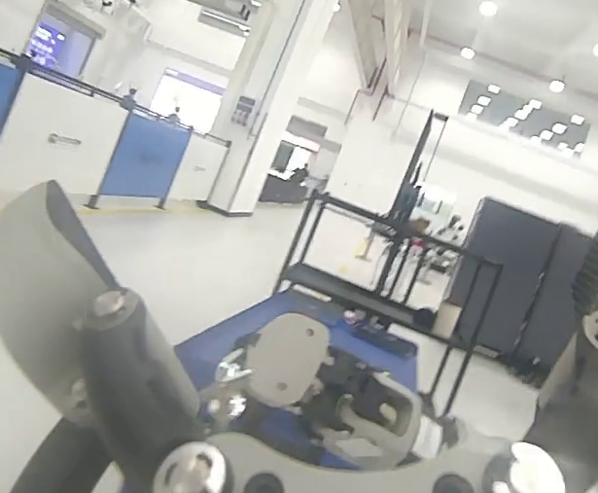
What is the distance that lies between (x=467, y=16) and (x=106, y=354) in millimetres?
7972

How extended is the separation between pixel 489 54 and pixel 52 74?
21.793 ft

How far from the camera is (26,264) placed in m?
0.089

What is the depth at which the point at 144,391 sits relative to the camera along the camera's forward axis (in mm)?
78

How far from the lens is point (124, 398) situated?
7.7 cm

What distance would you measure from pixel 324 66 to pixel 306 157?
1.679 m

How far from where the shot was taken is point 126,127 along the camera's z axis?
16.432 ft

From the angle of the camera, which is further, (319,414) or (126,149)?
(126,149)

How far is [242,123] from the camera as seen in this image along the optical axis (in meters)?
6.668

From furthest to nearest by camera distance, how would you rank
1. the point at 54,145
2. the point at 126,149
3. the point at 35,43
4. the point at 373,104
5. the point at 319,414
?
the point at 373,104, the point at 35,43, the point at 126,149, the point at 54,145, the point at 319,414

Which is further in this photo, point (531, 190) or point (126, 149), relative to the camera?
point (531, 190)

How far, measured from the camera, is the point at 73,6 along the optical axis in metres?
6.792

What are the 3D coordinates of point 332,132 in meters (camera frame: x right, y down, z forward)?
(0.582, -2.035, 8.229)

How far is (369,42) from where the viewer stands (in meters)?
7.899

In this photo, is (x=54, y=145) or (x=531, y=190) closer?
(x=54, y=145)

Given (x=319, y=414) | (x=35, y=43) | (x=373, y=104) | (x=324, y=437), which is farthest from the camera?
(x=373, y=104)

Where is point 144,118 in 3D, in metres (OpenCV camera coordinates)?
(-1.692, -1.401, 5.179)

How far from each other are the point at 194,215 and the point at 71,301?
6.741 m

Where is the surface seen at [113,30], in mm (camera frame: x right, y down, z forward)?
(-2940, -3372, 7260)

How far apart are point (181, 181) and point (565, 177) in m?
5.972

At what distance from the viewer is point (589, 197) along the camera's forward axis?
6969mm

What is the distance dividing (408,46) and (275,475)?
29.279ft

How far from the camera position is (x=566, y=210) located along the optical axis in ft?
23.037
